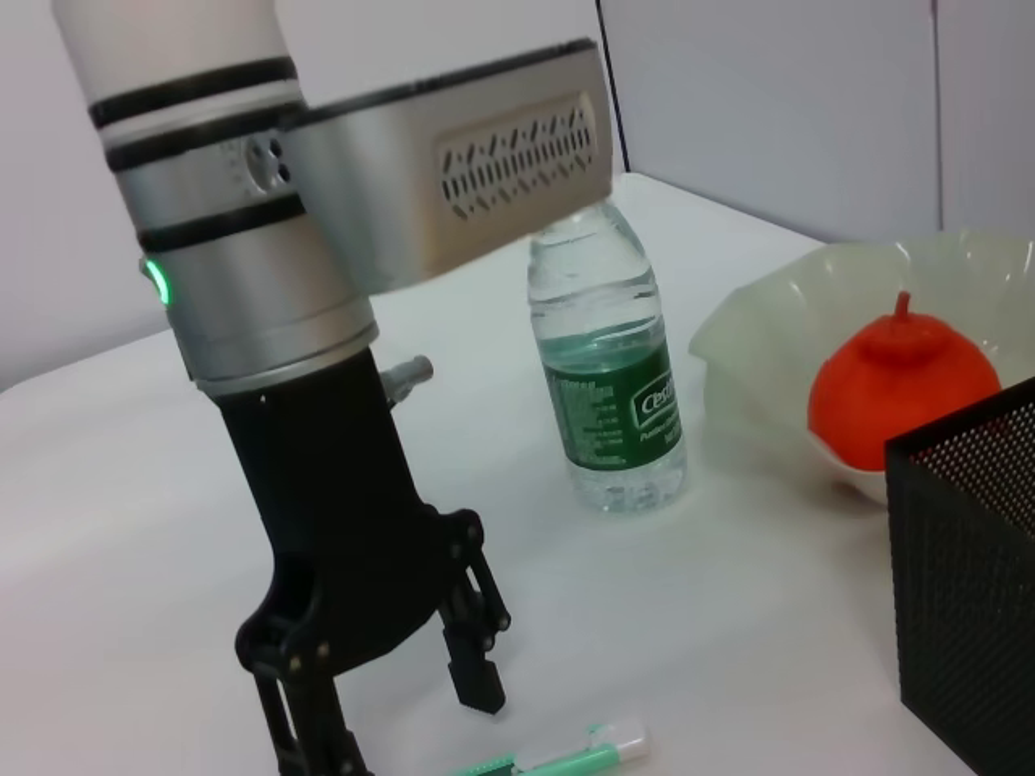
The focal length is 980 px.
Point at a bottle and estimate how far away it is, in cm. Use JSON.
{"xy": [599, 324], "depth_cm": 42.6}
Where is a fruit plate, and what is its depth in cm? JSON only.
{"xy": [767, 340], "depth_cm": 51.8}
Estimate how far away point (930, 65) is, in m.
0.554
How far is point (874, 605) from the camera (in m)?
0.390
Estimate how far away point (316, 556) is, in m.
0.288
